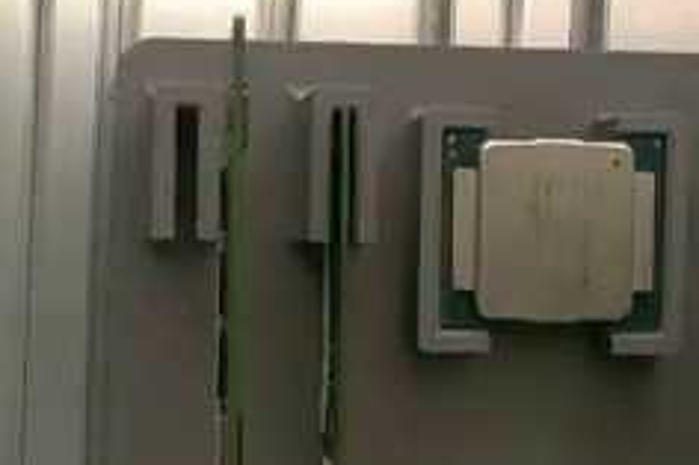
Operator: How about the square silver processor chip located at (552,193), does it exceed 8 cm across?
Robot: no
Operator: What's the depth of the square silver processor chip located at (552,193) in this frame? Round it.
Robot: Approximately 28 cm.
